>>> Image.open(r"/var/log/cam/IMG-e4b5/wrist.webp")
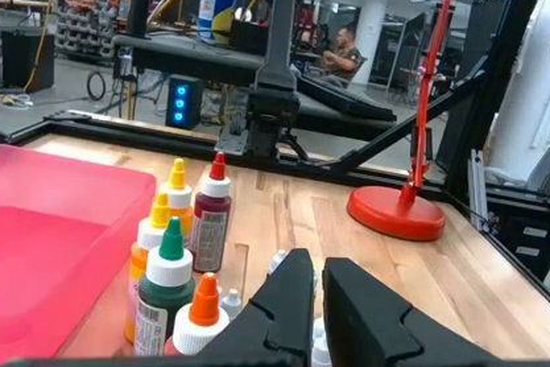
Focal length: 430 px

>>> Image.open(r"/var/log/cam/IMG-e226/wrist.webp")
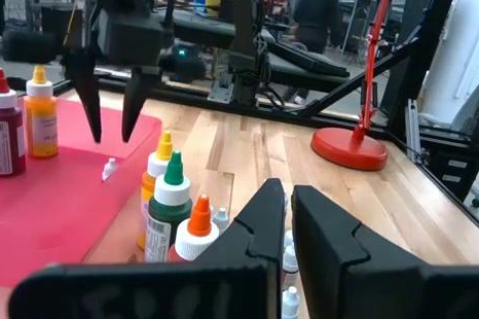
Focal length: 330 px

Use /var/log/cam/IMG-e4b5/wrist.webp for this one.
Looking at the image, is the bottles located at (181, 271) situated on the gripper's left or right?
Aligning the TCP with the bottles located at (181, 271) requires a shift to the left.
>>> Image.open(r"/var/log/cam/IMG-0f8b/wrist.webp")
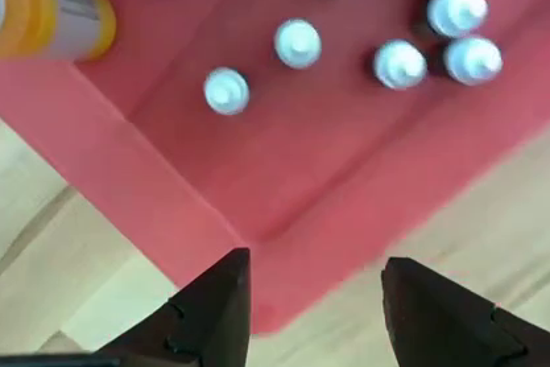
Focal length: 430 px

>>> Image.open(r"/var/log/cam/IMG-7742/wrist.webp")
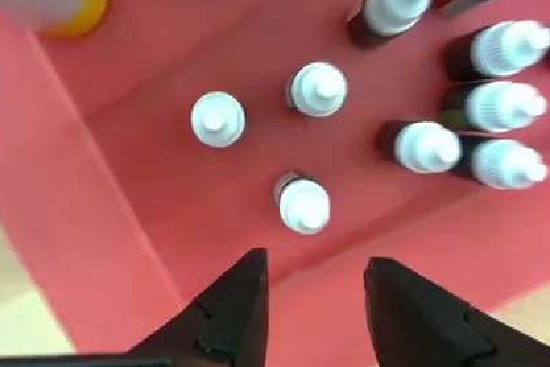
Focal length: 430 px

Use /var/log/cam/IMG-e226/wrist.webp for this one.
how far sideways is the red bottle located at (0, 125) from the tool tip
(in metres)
The left-right offset of the red bottle located at (0, 125) with respect to the end effector is 0.304 m left.
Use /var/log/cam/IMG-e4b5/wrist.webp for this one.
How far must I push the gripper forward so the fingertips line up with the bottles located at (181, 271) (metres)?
Projected onto the approach axis, the distance from the fingertips to the bottles located at (181, 271) comes to 0.133 m.
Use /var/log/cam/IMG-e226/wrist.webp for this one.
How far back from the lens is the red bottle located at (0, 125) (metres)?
In camera coordinates, the red bottle located at (0, 125) has a depth of 0.371 m.
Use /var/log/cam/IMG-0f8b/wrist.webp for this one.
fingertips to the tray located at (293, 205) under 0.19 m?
Yes
